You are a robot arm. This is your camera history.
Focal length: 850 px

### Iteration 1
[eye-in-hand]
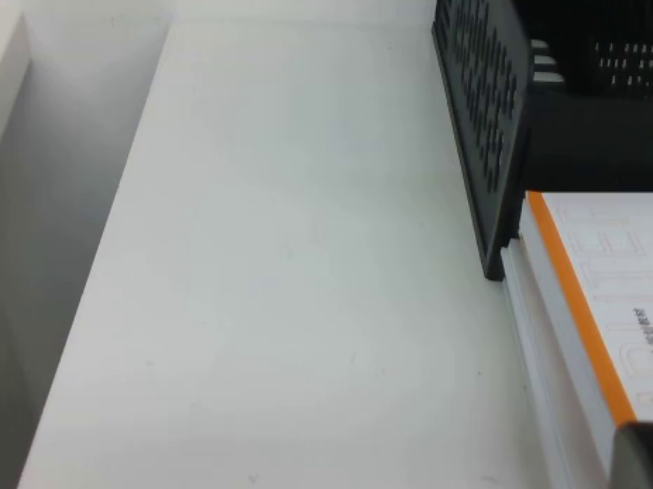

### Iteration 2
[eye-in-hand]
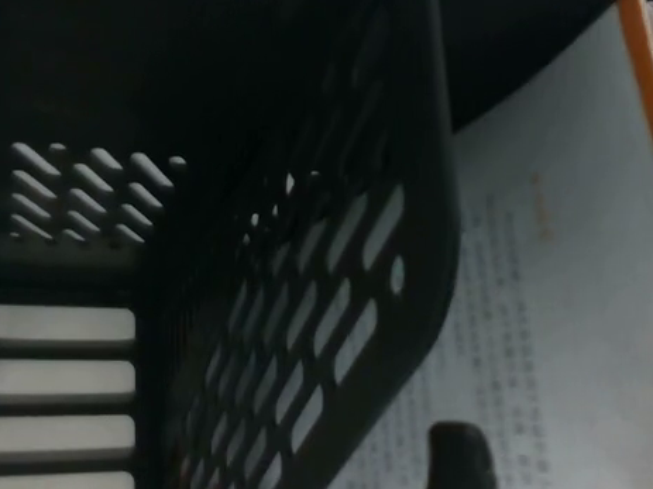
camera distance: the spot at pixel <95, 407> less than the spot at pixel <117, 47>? nope
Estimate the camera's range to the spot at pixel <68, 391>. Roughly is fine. 350 mm
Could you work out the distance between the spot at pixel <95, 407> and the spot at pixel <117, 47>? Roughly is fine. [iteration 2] 184 mm
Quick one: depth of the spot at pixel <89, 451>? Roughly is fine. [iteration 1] 308 mm
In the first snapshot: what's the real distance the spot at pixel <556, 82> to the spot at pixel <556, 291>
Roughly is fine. 281 mm
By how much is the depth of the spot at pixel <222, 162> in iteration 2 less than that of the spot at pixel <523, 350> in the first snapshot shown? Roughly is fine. 66 mm
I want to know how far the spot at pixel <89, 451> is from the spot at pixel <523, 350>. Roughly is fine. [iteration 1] 169 mm
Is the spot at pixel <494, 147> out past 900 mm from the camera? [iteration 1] nope
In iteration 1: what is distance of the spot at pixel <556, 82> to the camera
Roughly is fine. 555 mm
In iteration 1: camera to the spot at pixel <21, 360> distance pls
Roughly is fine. 824 mm
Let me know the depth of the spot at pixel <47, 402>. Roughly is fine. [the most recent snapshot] 346 mm
